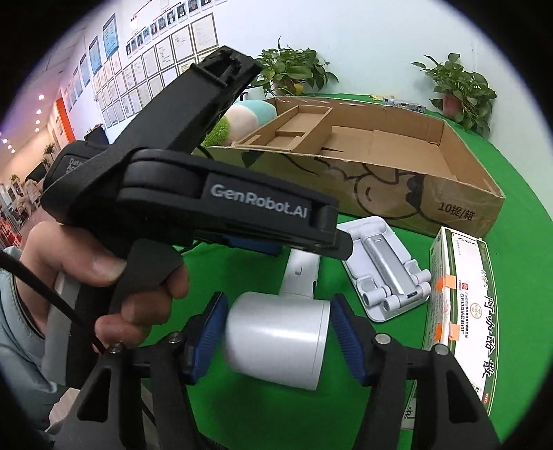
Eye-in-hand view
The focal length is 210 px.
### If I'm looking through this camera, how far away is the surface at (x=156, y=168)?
6.2 cm or so.

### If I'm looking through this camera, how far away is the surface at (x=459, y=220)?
17.3 cm or so.

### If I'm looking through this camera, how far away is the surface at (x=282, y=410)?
11.6 cm or so.

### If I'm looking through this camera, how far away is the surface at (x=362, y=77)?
89.0 cm or so.

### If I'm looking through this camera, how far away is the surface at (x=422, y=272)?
15.8 cm or so.

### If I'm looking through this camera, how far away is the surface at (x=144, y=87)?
142.1 cm or so.

